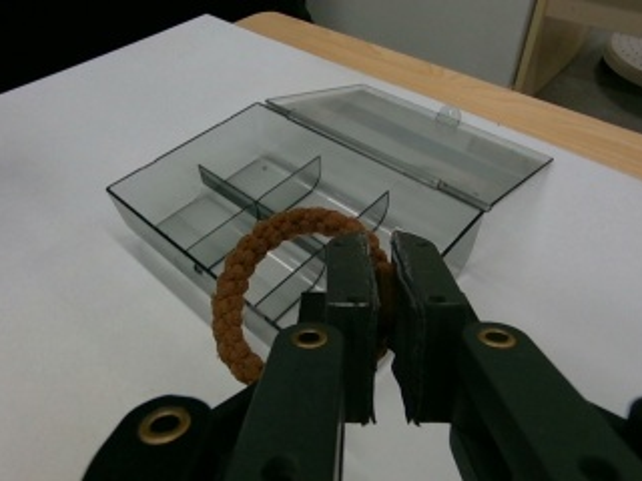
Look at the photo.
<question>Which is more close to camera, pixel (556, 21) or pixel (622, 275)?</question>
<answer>pixel (622, 275)</answer>
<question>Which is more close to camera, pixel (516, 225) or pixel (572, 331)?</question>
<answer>pixel (572, 331)</answer>
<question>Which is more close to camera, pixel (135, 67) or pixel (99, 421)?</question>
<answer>pixel (99, 421)</answer>
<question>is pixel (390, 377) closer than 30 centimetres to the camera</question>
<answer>Yes</answer>
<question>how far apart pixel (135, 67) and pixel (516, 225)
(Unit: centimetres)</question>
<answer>40.8</answer>
